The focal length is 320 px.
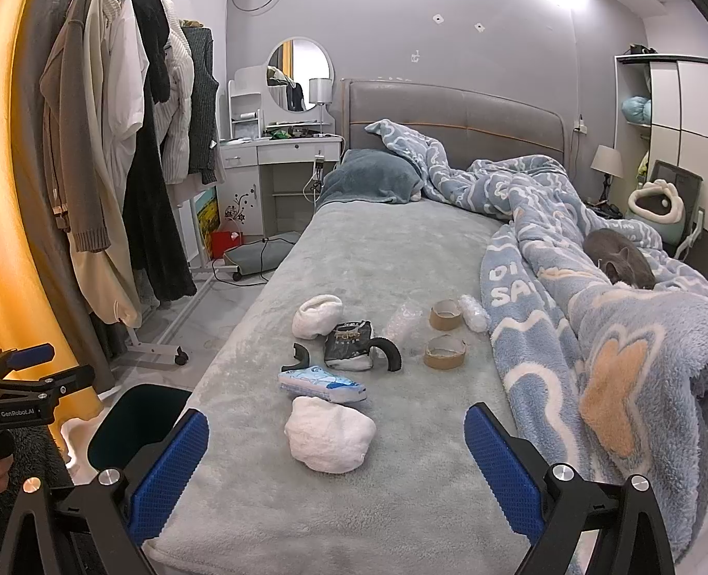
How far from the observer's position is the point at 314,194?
1800mm

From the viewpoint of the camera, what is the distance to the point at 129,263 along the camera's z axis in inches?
26.80

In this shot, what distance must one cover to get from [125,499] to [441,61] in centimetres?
230.7

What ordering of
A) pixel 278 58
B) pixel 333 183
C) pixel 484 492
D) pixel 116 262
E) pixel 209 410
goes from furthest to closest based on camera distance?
pixel 278 58 → pixel 333 183 → pixel 116 262 → pixel 209 410 → pixel 484 492

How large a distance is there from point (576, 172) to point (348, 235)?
206.9cm

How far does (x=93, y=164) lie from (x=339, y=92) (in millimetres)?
1648

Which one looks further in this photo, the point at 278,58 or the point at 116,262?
the point at 278,58

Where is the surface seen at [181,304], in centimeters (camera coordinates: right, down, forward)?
(-77.9, 6.4, 128.7)

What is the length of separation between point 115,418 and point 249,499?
453 mm

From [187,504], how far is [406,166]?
1294mm

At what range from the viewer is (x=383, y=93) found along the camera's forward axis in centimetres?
167.3

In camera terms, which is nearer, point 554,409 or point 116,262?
point 554,409

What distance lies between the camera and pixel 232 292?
141.9 cm

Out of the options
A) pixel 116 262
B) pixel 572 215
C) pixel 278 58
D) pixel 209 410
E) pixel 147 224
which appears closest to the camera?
pixel 209 410

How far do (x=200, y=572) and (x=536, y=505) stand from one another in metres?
0.235

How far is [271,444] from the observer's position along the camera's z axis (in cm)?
25.1

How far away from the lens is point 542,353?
12.39 inches

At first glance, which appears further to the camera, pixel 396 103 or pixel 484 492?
pixel 396 103

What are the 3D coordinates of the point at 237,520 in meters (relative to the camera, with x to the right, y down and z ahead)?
(-0.087, 0.175, 0.180)

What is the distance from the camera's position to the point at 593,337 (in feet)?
0.770

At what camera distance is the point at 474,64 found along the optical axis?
1622 mm

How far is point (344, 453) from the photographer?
221 mm

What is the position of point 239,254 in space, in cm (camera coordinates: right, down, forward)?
(-60.1, -18.4, 160.3)
